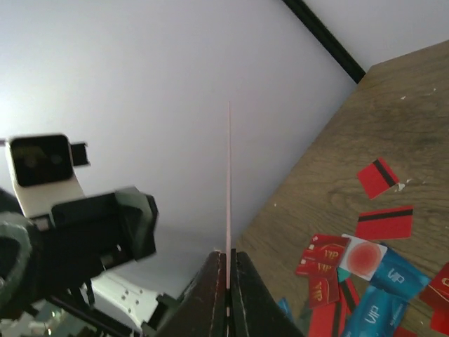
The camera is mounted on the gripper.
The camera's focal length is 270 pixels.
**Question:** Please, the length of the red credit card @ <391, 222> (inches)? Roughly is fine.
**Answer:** Around 3in.

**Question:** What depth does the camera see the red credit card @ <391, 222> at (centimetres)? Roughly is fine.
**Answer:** Around 40cm.

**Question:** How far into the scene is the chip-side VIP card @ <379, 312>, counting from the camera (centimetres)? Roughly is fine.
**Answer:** Around 33cm.

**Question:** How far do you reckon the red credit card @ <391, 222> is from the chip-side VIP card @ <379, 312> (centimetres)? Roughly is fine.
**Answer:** Around 13cm.

